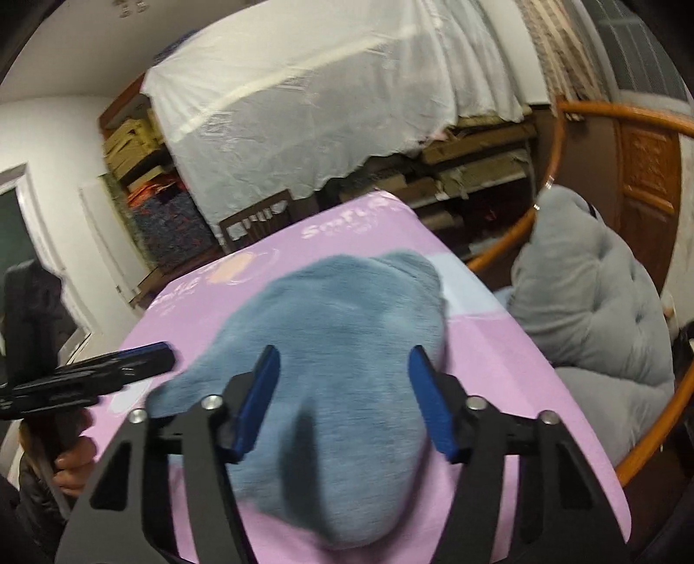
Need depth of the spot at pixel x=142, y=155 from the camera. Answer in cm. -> 115.2 cm.
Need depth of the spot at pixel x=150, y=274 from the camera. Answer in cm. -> 144.4 cm.
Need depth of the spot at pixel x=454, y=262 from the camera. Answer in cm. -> 32.7 cm.
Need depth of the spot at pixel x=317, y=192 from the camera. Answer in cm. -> 134.0 cm.
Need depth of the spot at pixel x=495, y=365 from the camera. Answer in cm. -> 18.2 cm.
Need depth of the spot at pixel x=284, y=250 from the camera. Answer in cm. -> 63.8 cm.
